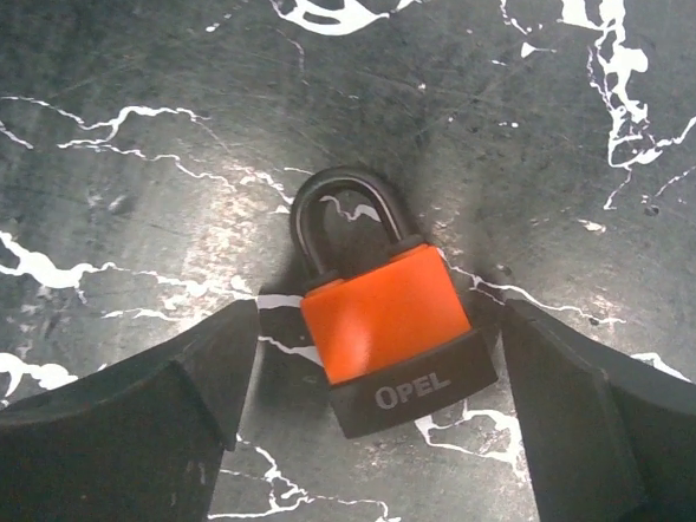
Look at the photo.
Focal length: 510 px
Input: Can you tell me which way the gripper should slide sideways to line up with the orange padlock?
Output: Right.
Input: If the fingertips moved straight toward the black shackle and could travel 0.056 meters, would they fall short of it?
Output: No.
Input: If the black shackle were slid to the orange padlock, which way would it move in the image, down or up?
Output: Down.
